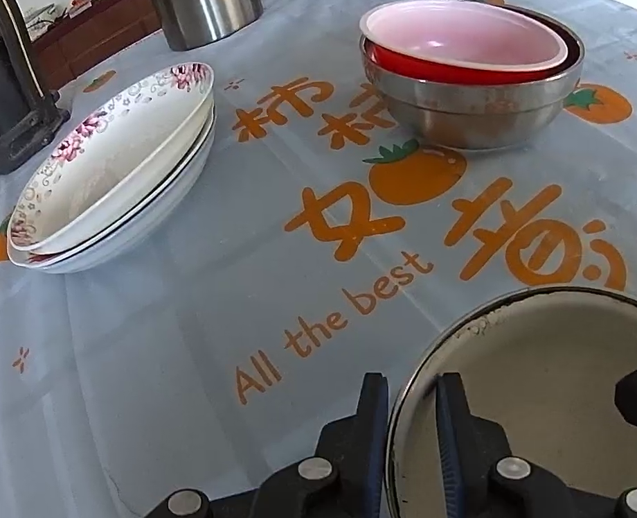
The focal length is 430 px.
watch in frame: no
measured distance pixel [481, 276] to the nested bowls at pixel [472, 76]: 9.1 centimetres
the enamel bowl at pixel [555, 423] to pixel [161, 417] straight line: 16.1 centimetres
